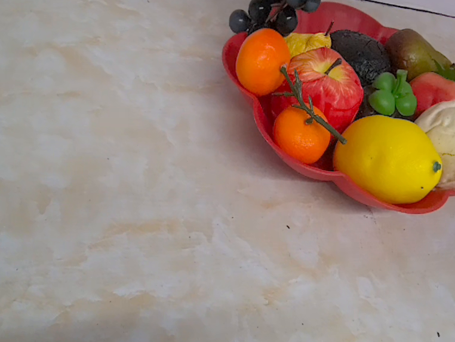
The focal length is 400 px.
Query: Suppose a robot drags the dark avocado a little to the left. Relative to the image, is that toward the centre or away from the centre?
(a) away from the centre (b) toward the centre
Result: b
Query: If an outpainting tool extended the scene outward past the dark avocado, away from the orange at <261, 58>, which border would grow, left or right?
(a) left (b) right
Result: b
Query: If the picture were mirrored vertically, on which side of the orange at <261, 58> would the strawberry at <434, 89> show up, right or left?
(a) right (b) left
Result: a
Query: Calling sorted(objects, key=lambda o: o.y) on pixel coordinates with y pointing down, which is last, the yellow lemon or the dark avocado?
(a) the yellow lemon (b) the dark avocado
Result: a
Query: A horizontal scan of the image sees the strawberry at <434, 89> before the red apple. At which edge, left or right, does the scan finish?
(a) left (b) right
Result: a
Query: With image rows numbered from the top starting at zero, is the row number of the orange at <261, 58> smaller than that of the yellow lemon?
(a) yes (b) no
Result: a
